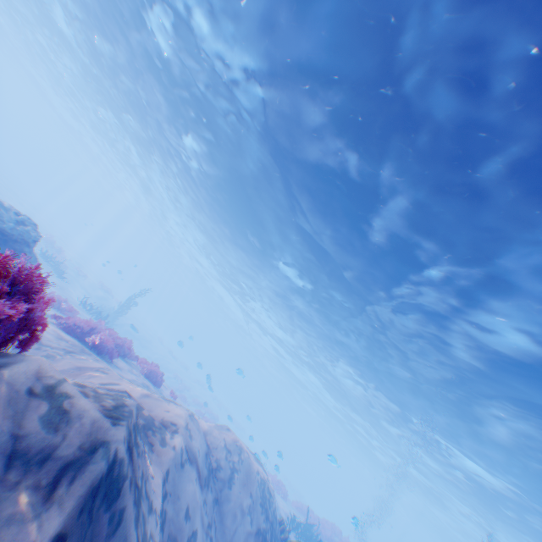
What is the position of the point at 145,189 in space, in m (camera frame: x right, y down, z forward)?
(-18.33, -11.91, 39.50)

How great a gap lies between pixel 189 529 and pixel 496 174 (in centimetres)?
1042

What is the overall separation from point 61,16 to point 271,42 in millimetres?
23697

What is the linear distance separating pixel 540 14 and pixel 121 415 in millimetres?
9387

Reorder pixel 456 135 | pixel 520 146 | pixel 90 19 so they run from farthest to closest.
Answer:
pixel 90 19
pixel 456 135
pixel 520 146

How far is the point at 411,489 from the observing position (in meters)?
39.6

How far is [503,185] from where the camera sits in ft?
24.2

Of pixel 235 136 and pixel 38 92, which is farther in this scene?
pixel 38 92

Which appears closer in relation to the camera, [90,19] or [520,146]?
[520,146]

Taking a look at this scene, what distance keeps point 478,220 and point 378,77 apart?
5.27m

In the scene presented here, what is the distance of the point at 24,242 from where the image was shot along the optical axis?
33.9 feet

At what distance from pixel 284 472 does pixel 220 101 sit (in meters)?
66.0

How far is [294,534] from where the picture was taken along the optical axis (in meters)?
15.3

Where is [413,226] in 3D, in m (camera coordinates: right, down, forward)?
(5.42, -1.69, 10.29)

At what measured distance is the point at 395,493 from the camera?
52.1 metres

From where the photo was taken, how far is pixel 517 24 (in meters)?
5.44

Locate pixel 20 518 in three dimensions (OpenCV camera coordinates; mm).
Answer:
(-1249, 1236, 1353)

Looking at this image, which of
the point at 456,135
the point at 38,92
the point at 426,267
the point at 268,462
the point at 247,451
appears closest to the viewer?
the point at 456,135

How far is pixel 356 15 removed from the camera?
7301mm

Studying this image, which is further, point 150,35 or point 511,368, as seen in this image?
point 150,35

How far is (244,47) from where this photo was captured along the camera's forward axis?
10.6 metres

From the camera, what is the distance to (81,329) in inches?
390

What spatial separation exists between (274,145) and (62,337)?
11.4 m
